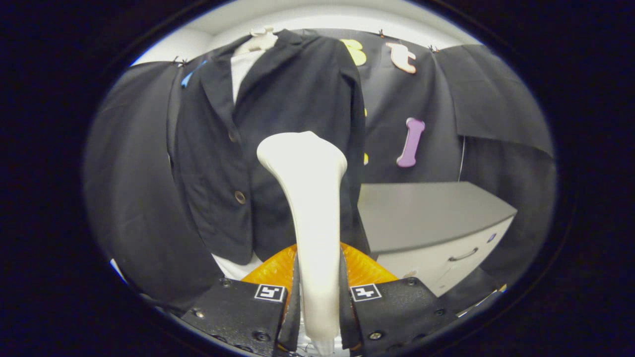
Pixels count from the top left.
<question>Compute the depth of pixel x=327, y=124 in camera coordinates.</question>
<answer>238 millimeters.</answer>
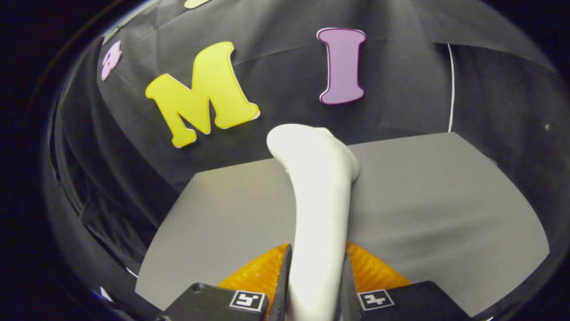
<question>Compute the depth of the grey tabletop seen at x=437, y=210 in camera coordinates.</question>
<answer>138 millimeters.</answer>
